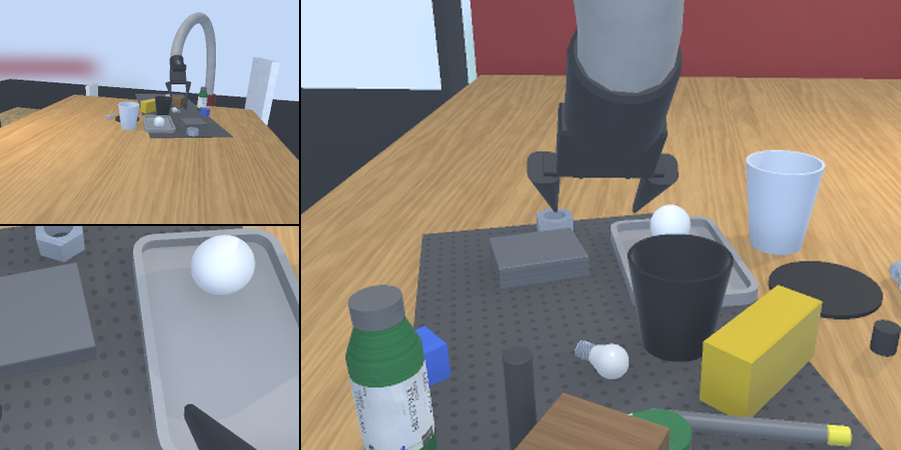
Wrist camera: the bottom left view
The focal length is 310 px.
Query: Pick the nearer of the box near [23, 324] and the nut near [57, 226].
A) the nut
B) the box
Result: B
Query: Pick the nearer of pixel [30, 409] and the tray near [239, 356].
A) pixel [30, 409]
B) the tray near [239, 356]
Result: A
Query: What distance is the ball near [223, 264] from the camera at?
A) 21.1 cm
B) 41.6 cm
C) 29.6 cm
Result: A
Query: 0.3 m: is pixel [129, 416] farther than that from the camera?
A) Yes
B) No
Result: B
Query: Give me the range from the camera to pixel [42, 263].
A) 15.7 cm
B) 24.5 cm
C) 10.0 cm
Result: B
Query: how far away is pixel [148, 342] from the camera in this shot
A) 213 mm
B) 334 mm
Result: A
